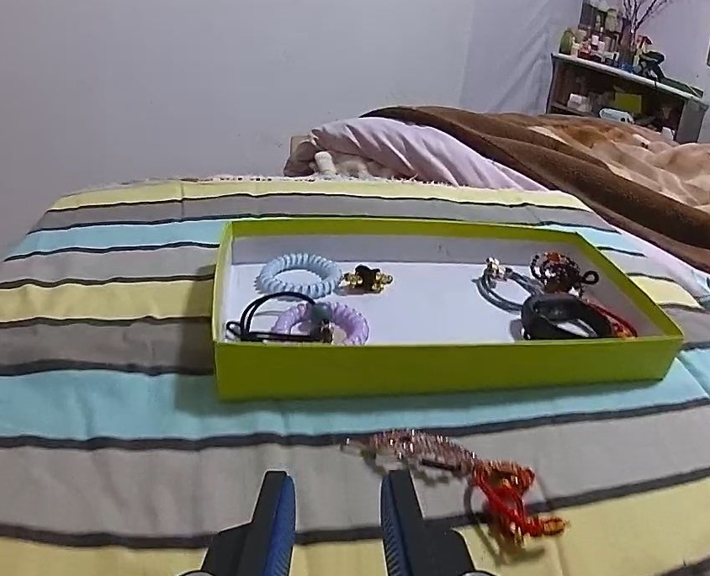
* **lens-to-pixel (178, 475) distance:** 199 mm.
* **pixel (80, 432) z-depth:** 212 mm.
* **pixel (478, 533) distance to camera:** 188 mm.
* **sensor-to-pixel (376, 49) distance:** 1598 mm.
